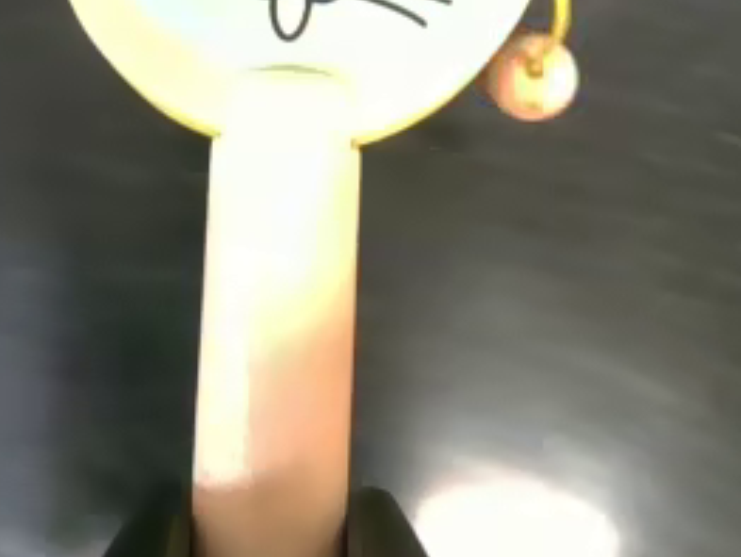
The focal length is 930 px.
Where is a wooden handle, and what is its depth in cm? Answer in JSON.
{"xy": [275, 374], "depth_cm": 8.8}
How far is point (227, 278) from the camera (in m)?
0.089
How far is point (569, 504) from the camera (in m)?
0.156
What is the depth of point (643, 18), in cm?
16.2
